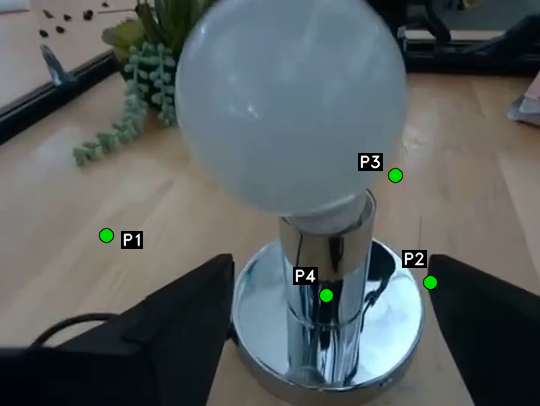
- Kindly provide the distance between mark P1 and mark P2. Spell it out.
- Twenty-three centimetres.
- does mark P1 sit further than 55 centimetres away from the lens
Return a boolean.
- False
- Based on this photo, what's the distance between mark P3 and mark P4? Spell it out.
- Seventeen centimetres.
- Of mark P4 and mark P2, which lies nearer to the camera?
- Mark P2.
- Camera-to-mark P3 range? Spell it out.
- Twenty-nine centimetres.
